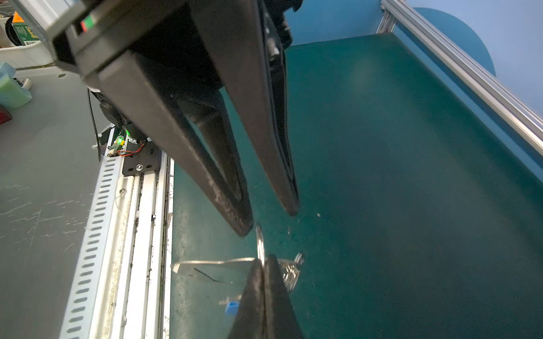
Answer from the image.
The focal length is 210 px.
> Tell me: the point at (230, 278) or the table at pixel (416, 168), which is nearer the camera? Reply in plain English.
The point at (230, 278) is closer to the camera.
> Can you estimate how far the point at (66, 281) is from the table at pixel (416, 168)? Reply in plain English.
roughly 65 centimeters
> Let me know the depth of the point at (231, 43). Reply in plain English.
The depth is 7 centimeters.
